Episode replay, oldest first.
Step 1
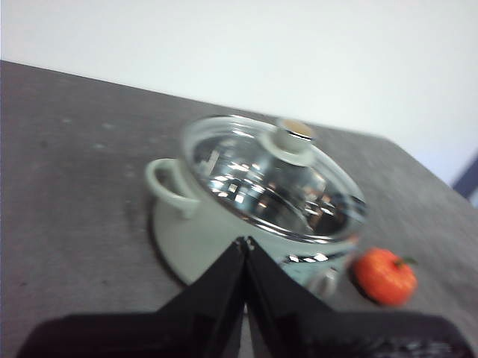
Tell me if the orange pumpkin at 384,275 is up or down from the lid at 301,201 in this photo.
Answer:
down
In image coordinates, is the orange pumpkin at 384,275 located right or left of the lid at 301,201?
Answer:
right
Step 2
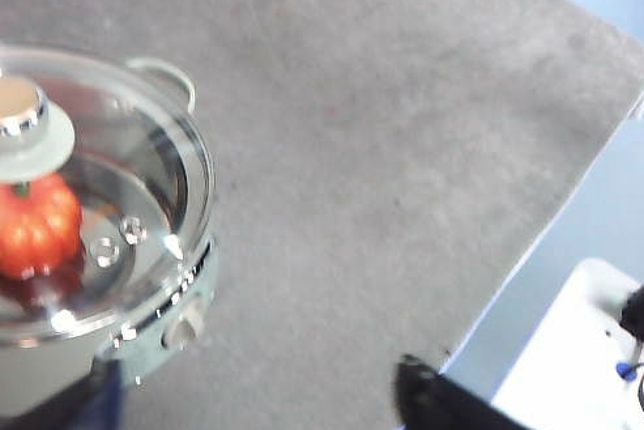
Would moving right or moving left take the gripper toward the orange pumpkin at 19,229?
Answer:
left
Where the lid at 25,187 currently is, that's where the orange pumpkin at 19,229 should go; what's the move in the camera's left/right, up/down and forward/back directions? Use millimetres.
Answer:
right by 4; up by 26; back by 2
